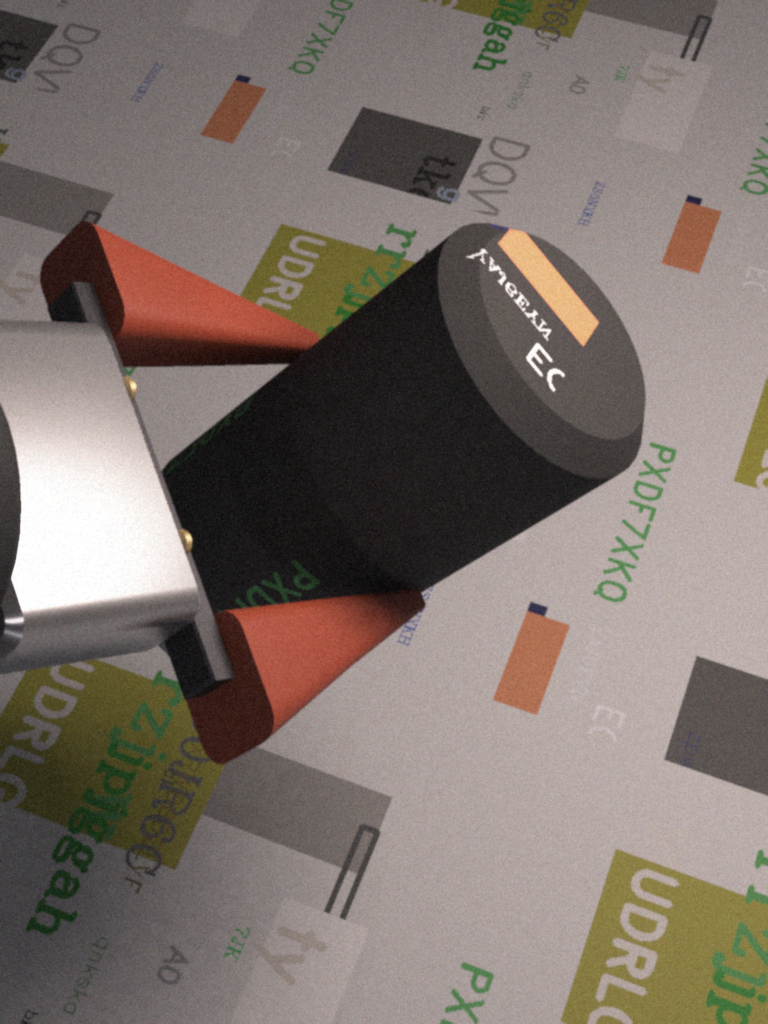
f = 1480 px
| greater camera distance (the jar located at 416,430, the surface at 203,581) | The surface at 203,581. |
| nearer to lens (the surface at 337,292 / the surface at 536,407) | The surface at 536,407. |
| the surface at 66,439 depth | 11 in. |
